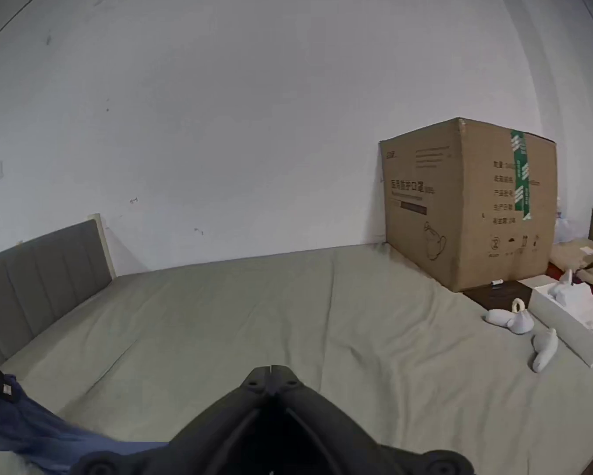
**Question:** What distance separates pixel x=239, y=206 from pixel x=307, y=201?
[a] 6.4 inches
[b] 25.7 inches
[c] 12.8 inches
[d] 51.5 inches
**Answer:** c

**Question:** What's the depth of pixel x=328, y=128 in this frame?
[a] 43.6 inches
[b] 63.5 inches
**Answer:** a

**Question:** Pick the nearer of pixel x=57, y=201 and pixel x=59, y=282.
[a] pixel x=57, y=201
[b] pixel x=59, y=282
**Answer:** b

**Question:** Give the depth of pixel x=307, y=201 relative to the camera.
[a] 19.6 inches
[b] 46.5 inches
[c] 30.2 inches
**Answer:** b

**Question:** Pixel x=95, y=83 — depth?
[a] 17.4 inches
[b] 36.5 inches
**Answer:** b

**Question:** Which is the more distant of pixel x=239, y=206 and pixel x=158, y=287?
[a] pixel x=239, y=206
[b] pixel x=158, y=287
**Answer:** a

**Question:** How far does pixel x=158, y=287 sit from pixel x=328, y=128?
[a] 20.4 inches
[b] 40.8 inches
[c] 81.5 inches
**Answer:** b

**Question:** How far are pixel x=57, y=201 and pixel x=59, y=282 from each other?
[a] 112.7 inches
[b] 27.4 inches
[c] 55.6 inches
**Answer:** b

